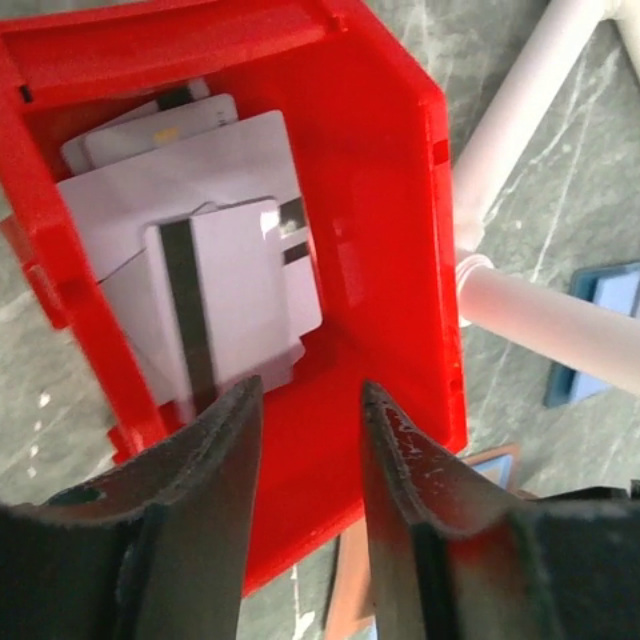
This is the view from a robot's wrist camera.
Operator: which way to nudge the arm for the credit cards at (224,254), left or right
Use a full sentence.
Robot: To bring the tool in line with the credit cards at (224,254), nudge it left.
Operator: The credit cards at (224,254) — how far ahead of the fingertips along the approach axis? Use a full sentence.
Robot: For the fingertips to be even with the credit cards at (224,254), the arm must advance 3.1 inches.
